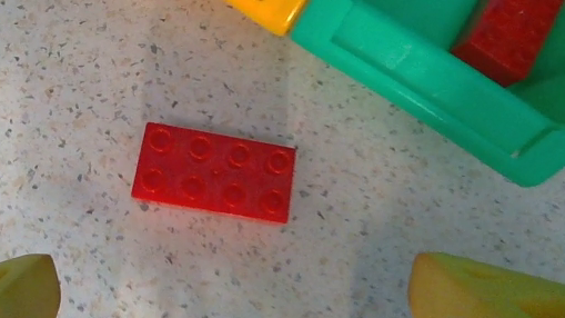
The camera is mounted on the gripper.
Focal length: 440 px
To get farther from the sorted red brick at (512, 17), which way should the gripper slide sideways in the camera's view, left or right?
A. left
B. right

A

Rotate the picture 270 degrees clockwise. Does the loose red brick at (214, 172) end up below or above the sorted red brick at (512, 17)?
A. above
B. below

B

